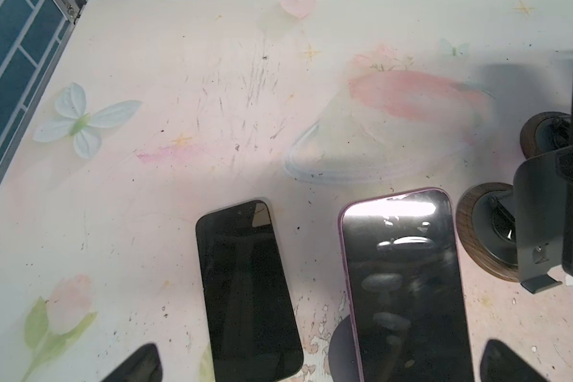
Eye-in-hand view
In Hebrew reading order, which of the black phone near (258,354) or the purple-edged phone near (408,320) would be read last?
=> the black phone
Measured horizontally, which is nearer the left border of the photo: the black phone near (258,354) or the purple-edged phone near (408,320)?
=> the black phone
